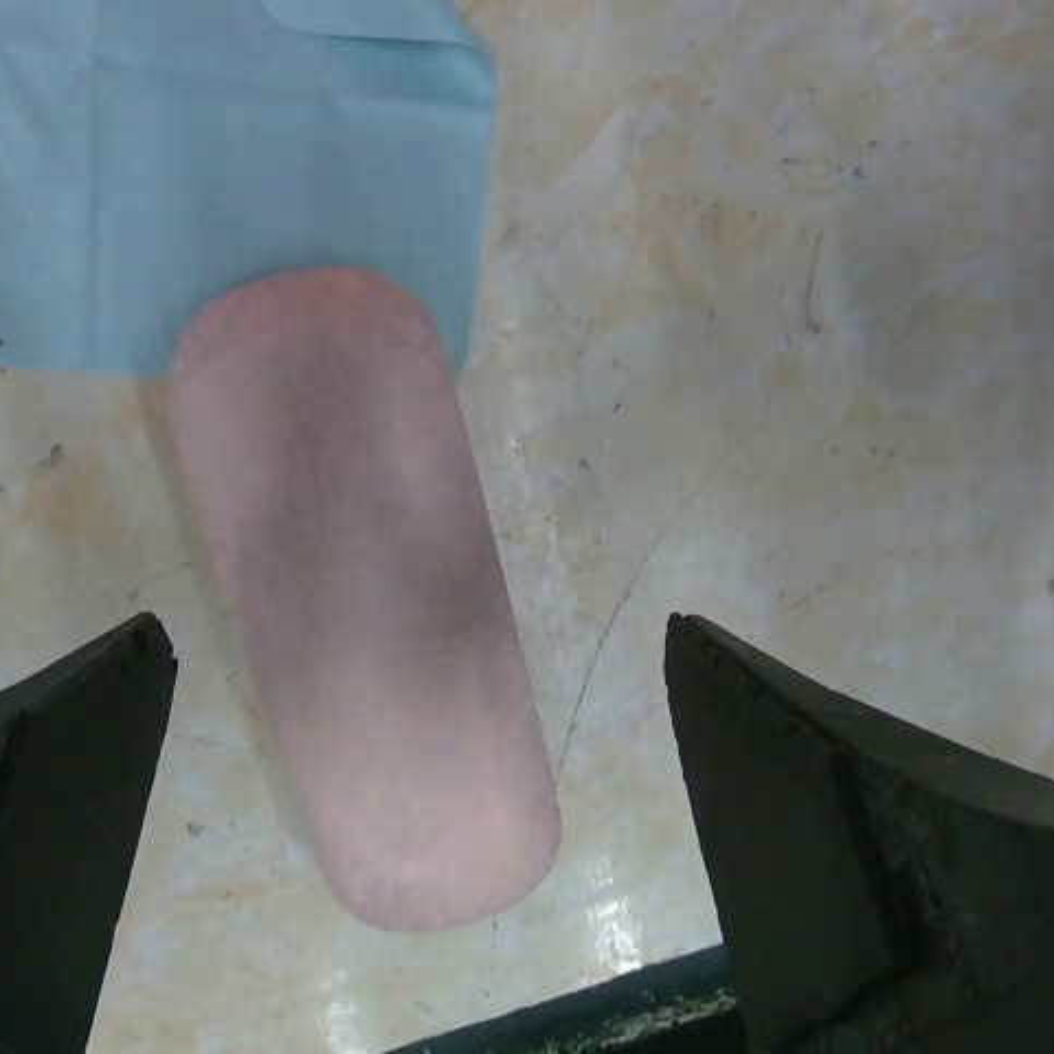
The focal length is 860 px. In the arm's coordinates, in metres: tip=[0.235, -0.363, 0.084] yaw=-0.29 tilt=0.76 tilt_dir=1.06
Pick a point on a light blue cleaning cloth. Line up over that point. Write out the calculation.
Light blue cleaning cloth: at (82, 165)
Going straight down, the gripper lands at: (388, 597)
Gap right in the picture ≈ -0.063 m
Gap up in the picture ≈ 0.094 m
Picture right, in the arm's axes = (cos(yaw), sin(yaw)) = (cos(-0.29), sin(-0.29)) = (0.958, -0.286)
Picture up, in the arm's axes = (-sin(yaw), cos(yaw)) = (0.286, 0.958)
Move = gap right × picture right + gap up × picture up = -0.063 × (0.958, -0.286) + 0.094 × (0.286, 0.958) = (-0.033, 0.108) m
Target = tip + move = (0.235, -0.363) + (-0.033, 0.108) = (0.202, -0.255) m
Distance to move = √((-0.033)² + 0.108²) = 0.113 m
Lined up to begin with (within 0.02 m)? 0.113 ≥ 0.02, so no
